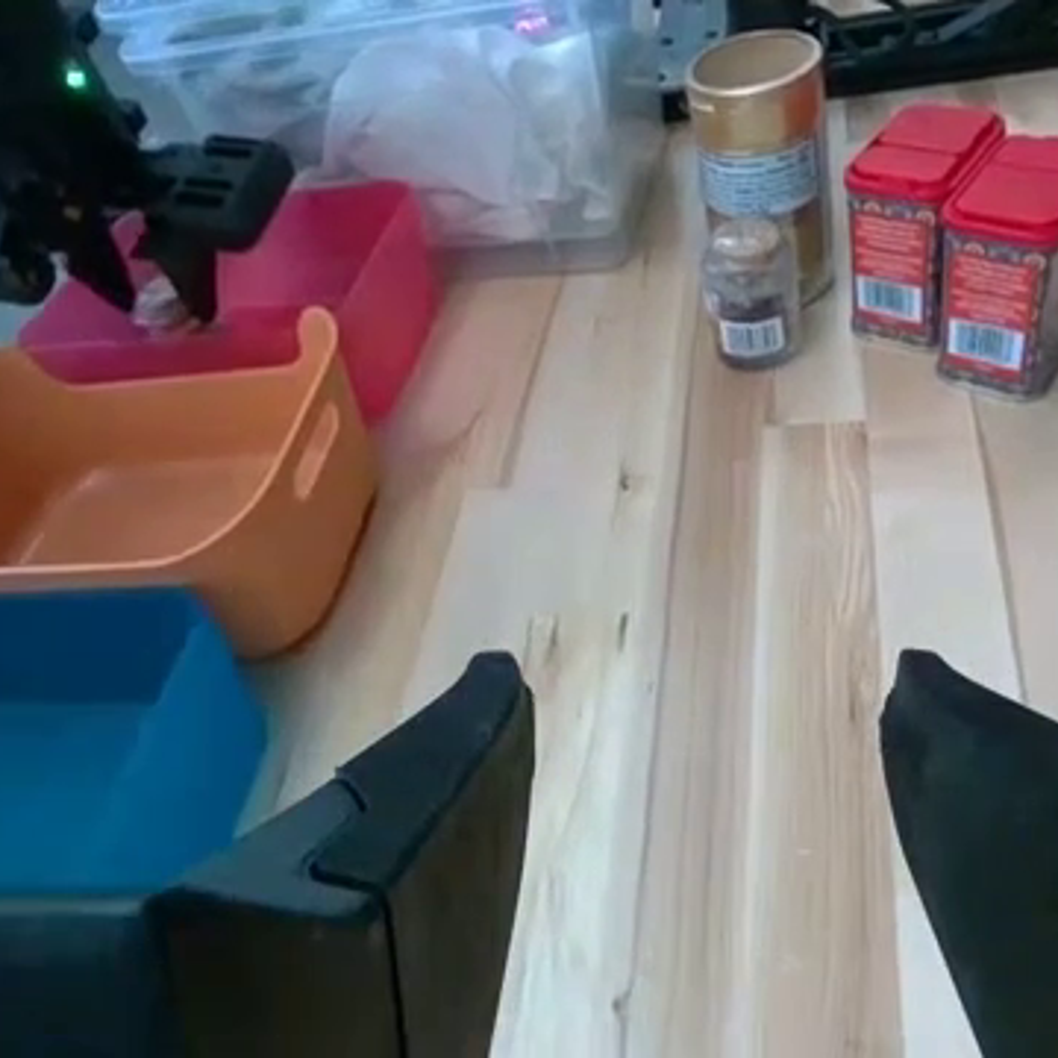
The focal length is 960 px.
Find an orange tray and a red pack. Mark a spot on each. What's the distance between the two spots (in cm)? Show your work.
Orange tray: pixel (186, 480), depth ≈ 47.1 cm
Red pack: pixel (912, 166), depth ≈ 38.9 cm
Gap across the image ≈ 35.7 cm
Depth gap = 47.1 − 38.9 = 8.2 cm
Straight-line distance = √(gap across the image² + depth gap²) = √(35.7² + 8.2²) = 36.6 cm
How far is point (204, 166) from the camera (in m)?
0.407
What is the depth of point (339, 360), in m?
0.396
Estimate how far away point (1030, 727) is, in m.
0.083
